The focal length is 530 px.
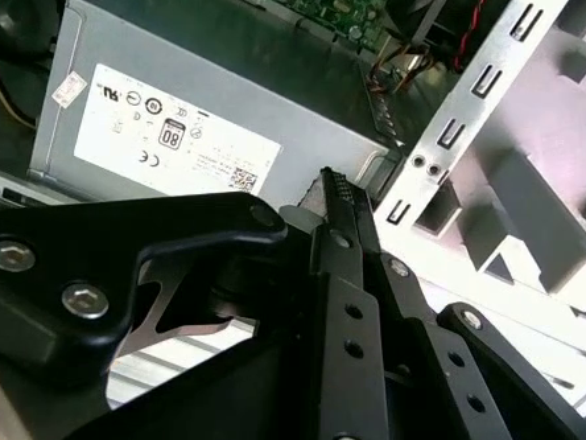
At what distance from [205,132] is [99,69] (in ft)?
0.152

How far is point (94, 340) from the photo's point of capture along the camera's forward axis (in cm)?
7.1

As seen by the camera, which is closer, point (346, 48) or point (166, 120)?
point (166, 120)

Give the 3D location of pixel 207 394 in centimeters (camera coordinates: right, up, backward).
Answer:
(-1.2, -2.5, -7.4)

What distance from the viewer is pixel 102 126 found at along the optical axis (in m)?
0.214

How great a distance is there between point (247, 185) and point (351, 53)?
15.9 centimetres

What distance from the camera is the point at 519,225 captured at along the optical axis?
1.065 feet

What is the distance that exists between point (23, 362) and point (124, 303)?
16 millimetres

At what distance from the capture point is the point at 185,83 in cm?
20.4

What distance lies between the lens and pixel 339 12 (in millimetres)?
321

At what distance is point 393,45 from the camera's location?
30.0cm

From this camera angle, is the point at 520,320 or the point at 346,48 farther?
the point at 520,320

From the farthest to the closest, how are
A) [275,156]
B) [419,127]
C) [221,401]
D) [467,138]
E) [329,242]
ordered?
[419,127] → [275,156] → [467,138] → [329,242] → [221,401]

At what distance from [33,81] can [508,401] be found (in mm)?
340

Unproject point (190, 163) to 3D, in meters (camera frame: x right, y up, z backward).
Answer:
(-0.043, 0.024, -0.220)

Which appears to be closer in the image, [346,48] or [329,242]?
[329,242]

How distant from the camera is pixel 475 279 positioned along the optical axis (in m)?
0.434

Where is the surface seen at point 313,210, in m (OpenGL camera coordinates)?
(0.006, 0.003, -0.151)

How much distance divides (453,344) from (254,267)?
4.3 cm

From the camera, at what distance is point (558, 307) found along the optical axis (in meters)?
0.445

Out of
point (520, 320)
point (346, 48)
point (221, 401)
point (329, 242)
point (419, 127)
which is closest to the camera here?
point (221, 401)

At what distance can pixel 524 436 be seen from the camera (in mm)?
96

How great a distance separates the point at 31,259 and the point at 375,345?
5.7 cm
